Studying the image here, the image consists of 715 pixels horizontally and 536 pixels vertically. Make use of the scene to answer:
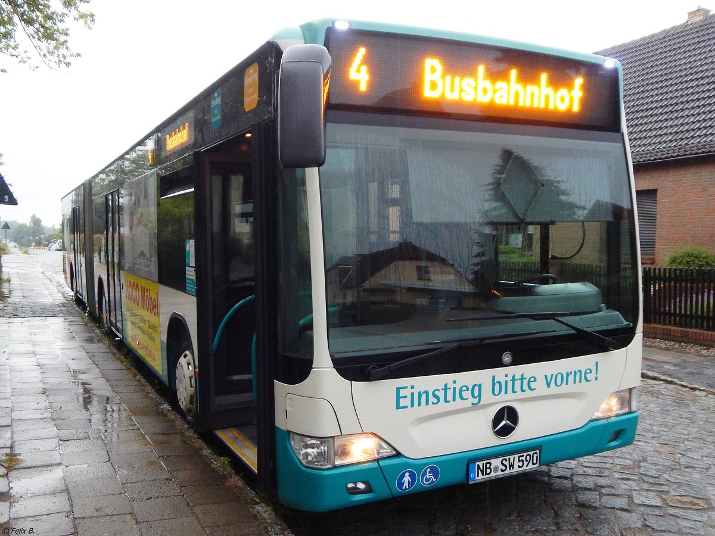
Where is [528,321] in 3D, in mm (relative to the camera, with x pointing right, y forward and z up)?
(946, 3824, -296)

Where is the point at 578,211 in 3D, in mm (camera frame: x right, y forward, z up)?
(1320, 4113, 339)

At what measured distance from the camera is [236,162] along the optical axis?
16.3 ft

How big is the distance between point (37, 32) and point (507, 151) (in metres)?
12.2

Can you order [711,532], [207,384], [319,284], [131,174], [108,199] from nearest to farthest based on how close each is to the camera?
[319,284]
[711,532]
[207,384]
[131,174]
[108,199]

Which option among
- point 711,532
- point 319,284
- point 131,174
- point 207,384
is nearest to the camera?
point 319,284

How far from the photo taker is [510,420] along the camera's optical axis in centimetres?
385

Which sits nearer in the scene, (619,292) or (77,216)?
(619,292)

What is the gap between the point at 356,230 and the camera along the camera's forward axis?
11.3 ft

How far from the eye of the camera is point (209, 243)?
190 inches

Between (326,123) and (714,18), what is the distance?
1894cm

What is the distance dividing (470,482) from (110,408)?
4.03m

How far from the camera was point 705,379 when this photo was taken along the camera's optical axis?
864 cm

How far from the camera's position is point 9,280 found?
25.6 m

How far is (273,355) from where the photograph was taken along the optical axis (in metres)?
3.66

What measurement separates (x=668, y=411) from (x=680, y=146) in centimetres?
1047

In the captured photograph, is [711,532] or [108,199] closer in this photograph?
[711,532]

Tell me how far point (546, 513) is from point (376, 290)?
1937 mm

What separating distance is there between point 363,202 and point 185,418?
134 inches

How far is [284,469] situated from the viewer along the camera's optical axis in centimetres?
361

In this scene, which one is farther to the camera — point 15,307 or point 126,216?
point 15,307

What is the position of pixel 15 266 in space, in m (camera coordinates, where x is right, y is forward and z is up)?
(-20.08, 40.53, 0.09)

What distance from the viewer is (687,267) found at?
42.1 feet
